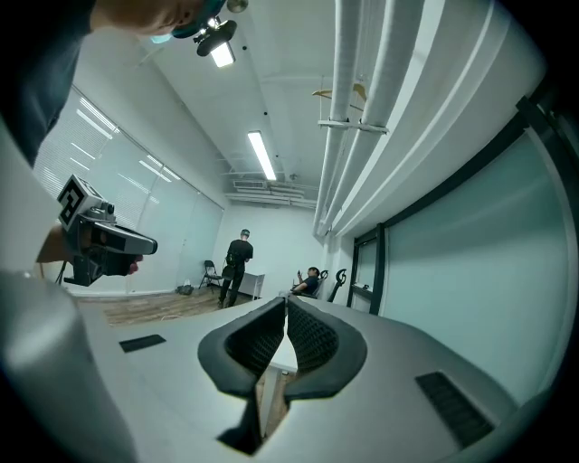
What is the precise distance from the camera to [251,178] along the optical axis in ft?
12.27

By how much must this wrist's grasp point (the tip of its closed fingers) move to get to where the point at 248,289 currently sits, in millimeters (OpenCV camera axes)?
(-1155, 1630, 3446)

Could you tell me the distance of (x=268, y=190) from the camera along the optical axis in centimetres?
357.1

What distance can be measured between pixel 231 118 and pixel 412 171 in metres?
2.87

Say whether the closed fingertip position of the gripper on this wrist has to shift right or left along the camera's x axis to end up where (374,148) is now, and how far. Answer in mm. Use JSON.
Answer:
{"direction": "right", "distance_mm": 603}

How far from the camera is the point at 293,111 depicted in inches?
67.85

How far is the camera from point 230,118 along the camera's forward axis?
2.03m

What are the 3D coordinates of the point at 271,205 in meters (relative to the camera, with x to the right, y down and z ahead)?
(-0.550, -0.724, 4.084)

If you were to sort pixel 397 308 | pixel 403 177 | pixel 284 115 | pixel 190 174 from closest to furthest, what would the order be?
pixel 403 177, pixel 397 308, pixel 284 115, pixel 190 174

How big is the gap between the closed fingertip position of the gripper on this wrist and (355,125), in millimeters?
975

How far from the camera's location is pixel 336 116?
2.153 ft

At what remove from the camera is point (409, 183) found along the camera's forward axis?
29.54 inches

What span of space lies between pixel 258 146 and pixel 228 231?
2.76 meters

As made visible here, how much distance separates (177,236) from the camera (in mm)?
2507

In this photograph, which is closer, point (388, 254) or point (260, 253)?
point (388, 254)

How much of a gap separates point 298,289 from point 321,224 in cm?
154.2

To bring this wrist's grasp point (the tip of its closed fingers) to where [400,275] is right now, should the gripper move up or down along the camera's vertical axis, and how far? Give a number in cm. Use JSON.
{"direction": "down", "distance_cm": 40.7}

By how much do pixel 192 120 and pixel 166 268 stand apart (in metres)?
3.21

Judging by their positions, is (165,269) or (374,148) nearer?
(374,148)

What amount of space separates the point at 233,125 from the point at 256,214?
2449 mm

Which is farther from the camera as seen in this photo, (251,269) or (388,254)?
(251,269)

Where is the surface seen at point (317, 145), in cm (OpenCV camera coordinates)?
(50.4, -157.6, 229.2)

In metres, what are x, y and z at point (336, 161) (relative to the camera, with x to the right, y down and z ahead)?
(0.391, -0.569, 1.041)

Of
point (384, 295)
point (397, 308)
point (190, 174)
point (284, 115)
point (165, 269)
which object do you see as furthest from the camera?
point (190, 174)

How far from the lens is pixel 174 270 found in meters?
2.43

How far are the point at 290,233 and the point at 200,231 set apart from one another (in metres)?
2.41

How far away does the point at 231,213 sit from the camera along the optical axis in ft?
13.38
